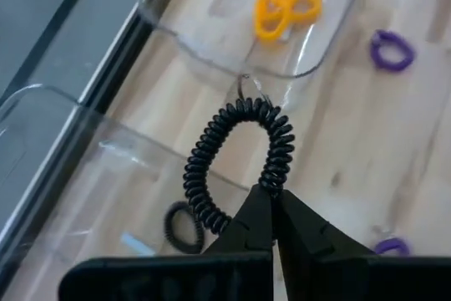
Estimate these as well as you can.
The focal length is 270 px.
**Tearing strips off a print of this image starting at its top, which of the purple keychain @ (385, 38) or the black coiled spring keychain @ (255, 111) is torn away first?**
the purple keychain

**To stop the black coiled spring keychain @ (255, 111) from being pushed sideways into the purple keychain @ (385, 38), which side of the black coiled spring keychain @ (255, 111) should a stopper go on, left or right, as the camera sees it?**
right

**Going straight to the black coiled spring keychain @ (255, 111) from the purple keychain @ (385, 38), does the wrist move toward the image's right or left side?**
left

